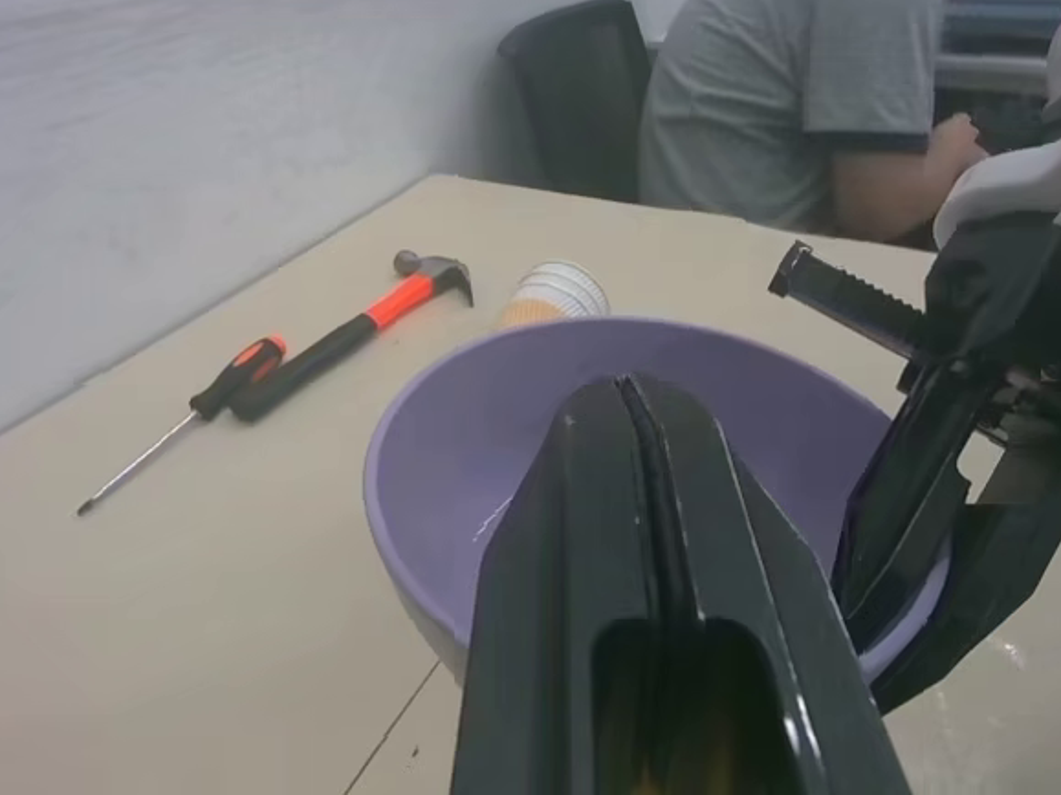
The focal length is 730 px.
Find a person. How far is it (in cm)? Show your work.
Position in the image: (810, 70)
Opposite edges: (651, 81), (933, 81)
Span in the image = 933 - 651 = 282 px
Physical span ≈ 33.1 cm
Depth = focal length · physical span / span in the image = 730 · 33.1 / 282 = 85.7 cm
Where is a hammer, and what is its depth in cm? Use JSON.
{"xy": [354, 332], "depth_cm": 55.9}
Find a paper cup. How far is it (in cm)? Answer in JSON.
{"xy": [556, 292], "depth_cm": 50.4}
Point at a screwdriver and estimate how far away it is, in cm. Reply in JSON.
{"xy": [178, 429], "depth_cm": 49.5}
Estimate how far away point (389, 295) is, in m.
0.603
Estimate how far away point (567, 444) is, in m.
0.075
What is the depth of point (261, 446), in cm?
47.7
